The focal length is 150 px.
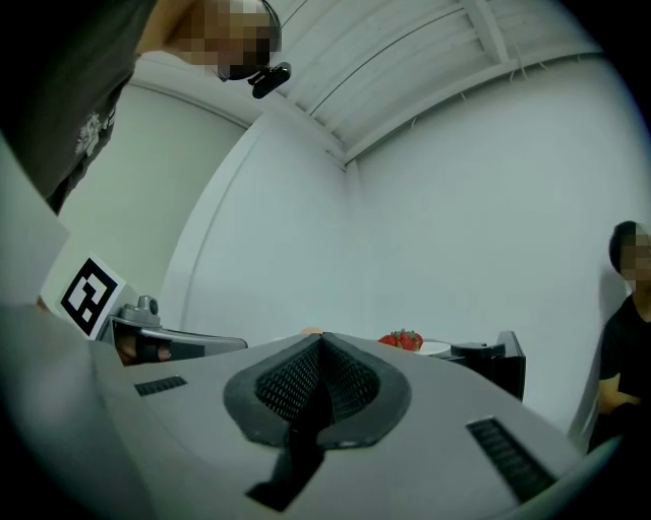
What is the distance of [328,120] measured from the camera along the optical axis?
1268 millimetres

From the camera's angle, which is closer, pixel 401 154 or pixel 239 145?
pixel 239 145

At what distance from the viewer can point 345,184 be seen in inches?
57.55

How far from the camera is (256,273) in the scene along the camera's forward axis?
0.678 metres

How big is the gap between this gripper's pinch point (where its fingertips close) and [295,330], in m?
0.693

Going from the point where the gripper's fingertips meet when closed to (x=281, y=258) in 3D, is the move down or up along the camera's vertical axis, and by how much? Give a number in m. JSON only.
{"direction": "up", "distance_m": 0.060}

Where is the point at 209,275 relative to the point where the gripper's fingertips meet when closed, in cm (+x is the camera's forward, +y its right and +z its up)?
(43.4, -47.4, -1.3)

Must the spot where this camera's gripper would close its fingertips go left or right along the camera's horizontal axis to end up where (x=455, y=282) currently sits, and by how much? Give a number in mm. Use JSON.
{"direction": "right", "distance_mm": 677}

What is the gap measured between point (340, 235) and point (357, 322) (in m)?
0.643

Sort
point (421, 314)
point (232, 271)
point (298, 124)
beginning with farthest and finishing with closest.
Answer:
point (298, 124) > point (421, 314) > point (232, 271)

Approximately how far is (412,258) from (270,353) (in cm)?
97.4

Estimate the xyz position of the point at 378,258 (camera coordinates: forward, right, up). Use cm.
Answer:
(104.8, 37.1, 0.9)

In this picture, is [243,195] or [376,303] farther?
[376,303]

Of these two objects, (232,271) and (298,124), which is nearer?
(232,271)

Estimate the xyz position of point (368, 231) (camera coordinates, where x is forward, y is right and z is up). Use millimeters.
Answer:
(1167, 333, 226)

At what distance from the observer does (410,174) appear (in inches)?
39.21

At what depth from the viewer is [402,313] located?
82.7 centimetres

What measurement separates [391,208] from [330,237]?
0.511 m

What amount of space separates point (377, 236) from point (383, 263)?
22.3 centimetres

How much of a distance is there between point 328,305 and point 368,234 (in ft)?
2.045

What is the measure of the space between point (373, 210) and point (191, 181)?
1336mm

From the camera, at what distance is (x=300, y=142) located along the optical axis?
116.7 cm

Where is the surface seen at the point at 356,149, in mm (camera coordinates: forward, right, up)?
(1403, 319, 1164)

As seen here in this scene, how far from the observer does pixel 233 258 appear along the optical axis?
0.625 meters

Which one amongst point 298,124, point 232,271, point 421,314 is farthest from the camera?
point 298,124

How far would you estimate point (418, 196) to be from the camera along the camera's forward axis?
917 millimetres

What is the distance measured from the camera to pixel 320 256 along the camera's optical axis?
96.1cm
